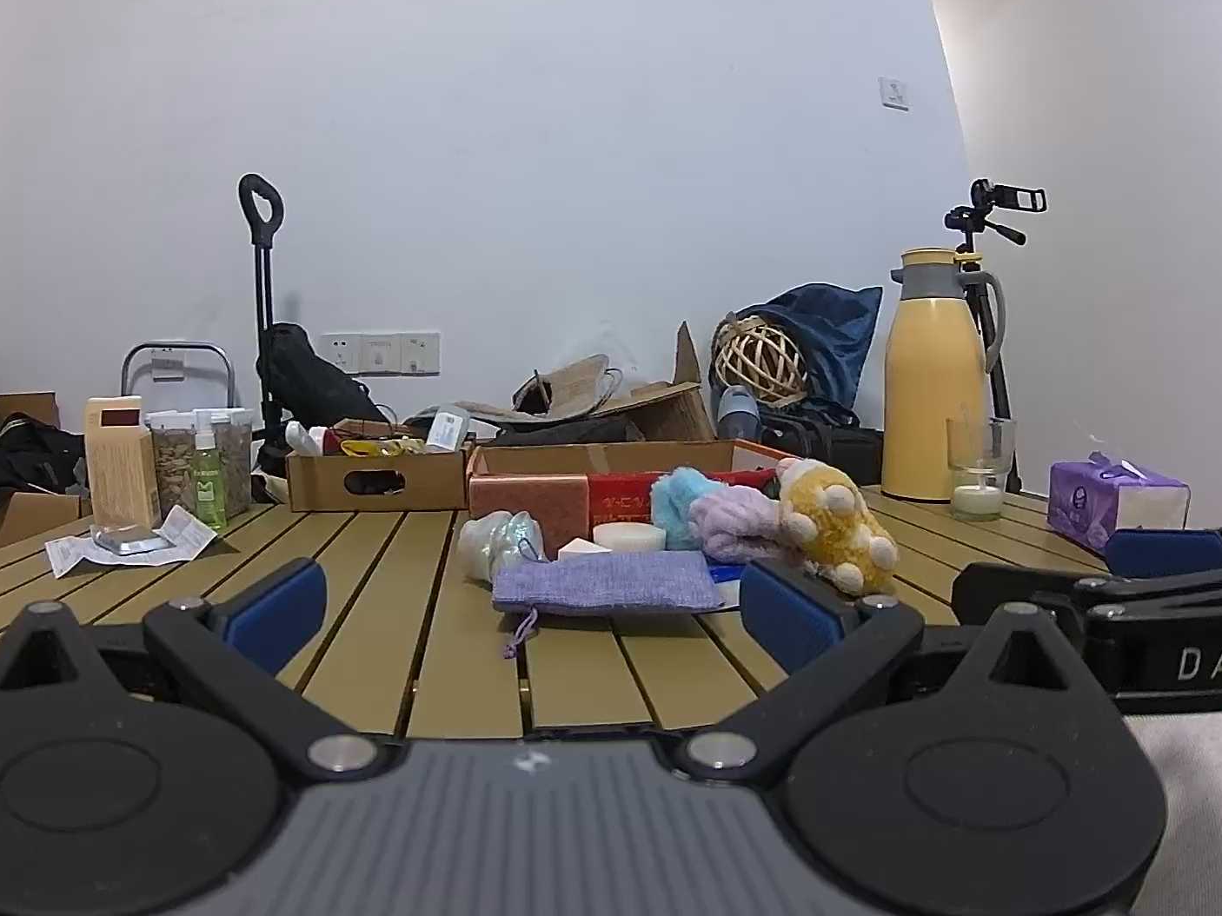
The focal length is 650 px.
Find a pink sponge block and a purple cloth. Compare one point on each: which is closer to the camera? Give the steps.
Pink sponge block: pixel (560, 501), depth ≈ 52.3 cm
Purple cloth: pixel (670, 579), depth ≈ 37.7 cm
Comparison: 37.7 < 52.3
Closer: purple cloth
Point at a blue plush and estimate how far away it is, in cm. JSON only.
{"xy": [670, 497], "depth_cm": 51.4}
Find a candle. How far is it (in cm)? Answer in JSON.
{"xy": [974, 501], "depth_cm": 56.1}
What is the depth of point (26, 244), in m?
1.24
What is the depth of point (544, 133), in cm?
132.3
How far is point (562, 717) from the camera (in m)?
0.27
